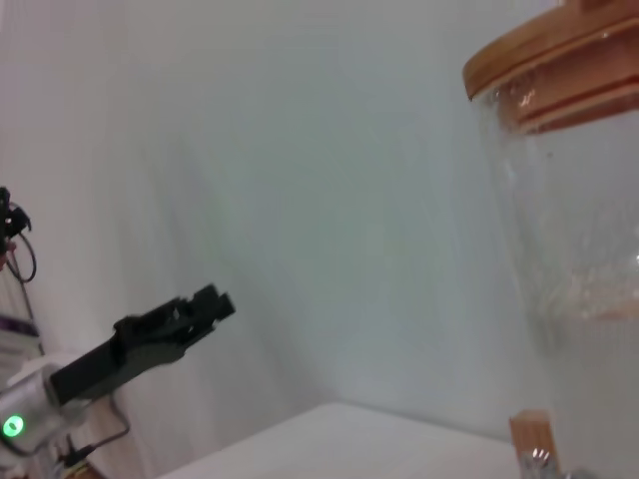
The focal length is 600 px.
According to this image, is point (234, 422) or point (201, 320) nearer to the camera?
point (201, 320)

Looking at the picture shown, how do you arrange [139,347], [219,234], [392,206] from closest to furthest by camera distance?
[139,347] → [392,206] → [219,234]

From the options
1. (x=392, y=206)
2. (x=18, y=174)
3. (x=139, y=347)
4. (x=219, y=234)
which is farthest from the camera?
(x=18, y=174)

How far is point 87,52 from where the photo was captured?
122.5 cm

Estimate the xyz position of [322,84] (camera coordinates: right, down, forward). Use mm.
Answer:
(-4, -187, 721)

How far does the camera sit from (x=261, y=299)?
94.4cm

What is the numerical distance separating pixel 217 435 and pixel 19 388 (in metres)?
0.719

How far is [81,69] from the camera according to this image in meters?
1.267

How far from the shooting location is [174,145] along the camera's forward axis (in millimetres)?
1039

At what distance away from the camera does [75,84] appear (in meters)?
1.307

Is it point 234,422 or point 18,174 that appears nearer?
point 234,422

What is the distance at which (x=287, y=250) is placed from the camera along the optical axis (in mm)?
862

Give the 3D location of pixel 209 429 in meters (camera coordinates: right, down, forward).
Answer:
(-0.228, 0.367, 1.184)

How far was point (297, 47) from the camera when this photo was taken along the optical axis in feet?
2.436

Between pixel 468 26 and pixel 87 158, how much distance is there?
1.028 m

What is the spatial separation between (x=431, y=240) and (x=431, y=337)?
0.382 ft

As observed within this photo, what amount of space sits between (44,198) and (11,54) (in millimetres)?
380

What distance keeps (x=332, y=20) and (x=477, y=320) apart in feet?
1.211

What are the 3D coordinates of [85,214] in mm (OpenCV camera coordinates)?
(-567, -64, 1433)

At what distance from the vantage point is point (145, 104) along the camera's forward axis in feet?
3.562

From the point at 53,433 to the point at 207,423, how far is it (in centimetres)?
71.4

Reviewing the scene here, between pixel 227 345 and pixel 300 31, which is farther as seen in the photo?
pixel 227 345

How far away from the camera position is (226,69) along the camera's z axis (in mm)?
869
